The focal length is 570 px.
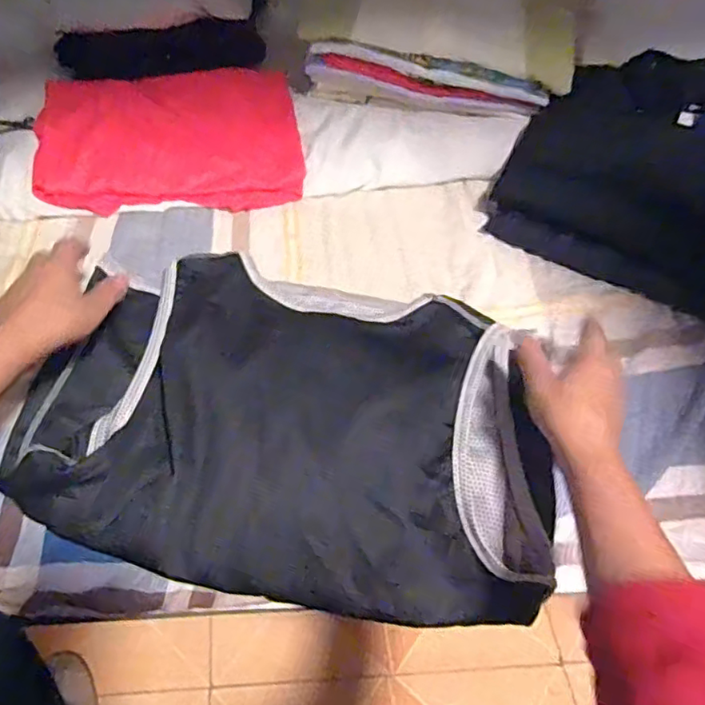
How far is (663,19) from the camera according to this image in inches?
32.60

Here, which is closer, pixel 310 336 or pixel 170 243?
pixel 310 336

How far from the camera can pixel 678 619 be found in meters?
0.343

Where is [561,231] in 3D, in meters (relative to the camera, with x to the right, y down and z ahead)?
(0.226, -0.136, 0.663)

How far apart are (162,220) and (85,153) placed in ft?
0.397

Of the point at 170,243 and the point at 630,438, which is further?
the point at 170,243

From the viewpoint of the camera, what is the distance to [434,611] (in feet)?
1.508

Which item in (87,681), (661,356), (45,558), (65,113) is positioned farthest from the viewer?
(87,681)

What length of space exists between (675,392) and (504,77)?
0.405 meters

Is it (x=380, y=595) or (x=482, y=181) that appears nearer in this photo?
(x=380, y=595)

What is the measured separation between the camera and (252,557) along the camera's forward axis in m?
0.438

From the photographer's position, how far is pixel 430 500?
18.83 inches

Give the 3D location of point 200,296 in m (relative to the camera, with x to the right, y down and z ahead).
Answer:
(-0.152, -0.056, 0.540)

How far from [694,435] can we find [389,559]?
0.961 ft

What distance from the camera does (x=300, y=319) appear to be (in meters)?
0.542

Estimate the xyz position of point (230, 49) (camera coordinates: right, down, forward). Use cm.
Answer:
(-16.9, -41.4, 74.5)

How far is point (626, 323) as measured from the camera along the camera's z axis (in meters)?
0.599

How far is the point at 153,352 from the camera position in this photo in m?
0.498

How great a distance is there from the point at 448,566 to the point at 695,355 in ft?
1.027

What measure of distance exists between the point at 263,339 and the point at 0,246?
1.028ft

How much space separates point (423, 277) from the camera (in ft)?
2.003

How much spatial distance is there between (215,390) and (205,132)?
37.2 centimetres

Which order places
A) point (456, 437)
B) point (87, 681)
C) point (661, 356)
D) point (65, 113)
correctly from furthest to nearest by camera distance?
point (87, 681) > point (65, 113) > point (661, 356) > point (456, 437)
